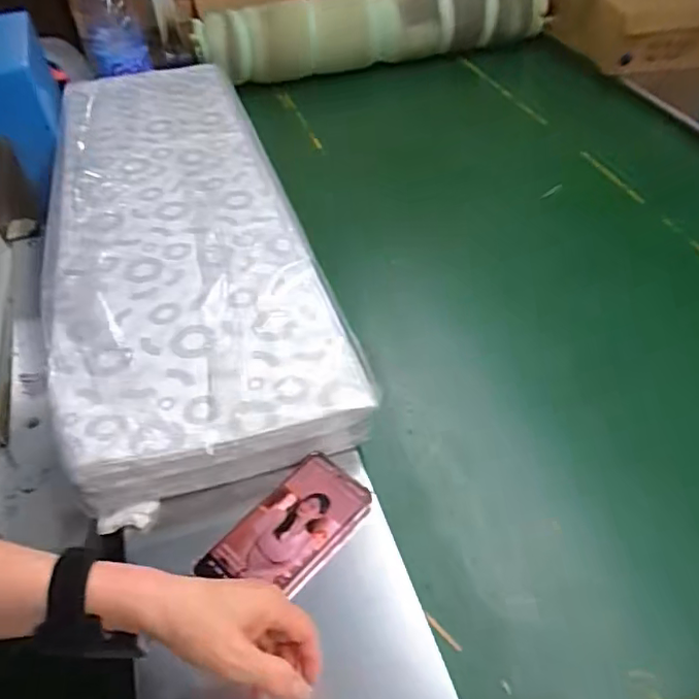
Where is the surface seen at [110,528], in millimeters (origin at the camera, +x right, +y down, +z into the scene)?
(-223, 167, 548)

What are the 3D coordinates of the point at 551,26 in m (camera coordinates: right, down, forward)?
(0.547, -0.877, 1.592)

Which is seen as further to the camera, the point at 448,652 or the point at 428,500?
the point at 428,500

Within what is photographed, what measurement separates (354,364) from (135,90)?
82.0 centimetres

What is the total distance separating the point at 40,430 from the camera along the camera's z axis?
0.720 metres

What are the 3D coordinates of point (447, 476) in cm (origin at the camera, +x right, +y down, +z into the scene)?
(10.3, 13.3, 61.3)

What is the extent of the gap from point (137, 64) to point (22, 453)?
786mm

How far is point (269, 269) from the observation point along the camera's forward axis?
707mm

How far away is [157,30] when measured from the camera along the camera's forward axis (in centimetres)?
113.2

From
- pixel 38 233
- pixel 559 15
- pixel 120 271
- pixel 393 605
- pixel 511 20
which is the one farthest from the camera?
pixel 559 15

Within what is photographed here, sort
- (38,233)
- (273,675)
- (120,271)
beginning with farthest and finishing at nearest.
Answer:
(38,233) > (120,271) > (273,675)

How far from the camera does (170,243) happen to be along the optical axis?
29.59 inches

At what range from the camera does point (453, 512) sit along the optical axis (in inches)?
23.33

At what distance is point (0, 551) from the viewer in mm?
351

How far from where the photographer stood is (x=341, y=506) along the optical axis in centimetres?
55.0

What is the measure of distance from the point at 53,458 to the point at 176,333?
0.215 metres

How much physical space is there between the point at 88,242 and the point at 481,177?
37.49 inches

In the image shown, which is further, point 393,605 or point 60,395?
point 60,395

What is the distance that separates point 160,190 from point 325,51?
1004mm

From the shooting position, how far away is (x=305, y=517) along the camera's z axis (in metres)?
0.543

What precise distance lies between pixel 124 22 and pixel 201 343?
831mm

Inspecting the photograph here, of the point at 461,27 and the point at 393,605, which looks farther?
the point at 461,27

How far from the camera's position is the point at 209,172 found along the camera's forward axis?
0.872 metres
